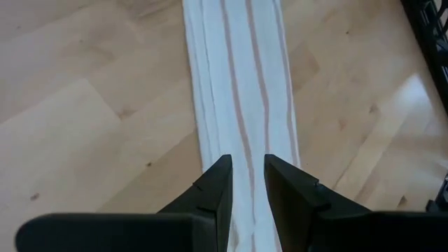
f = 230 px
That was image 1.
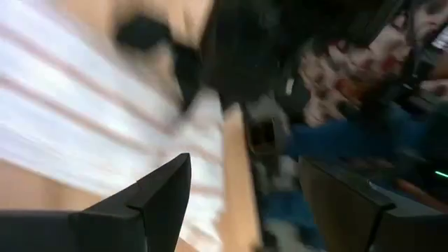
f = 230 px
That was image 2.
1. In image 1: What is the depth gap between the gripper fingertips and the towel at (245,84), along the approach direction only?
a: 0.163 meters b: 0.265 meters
a
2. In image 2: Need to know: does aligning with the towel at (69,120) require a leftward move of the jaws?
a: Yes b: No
a
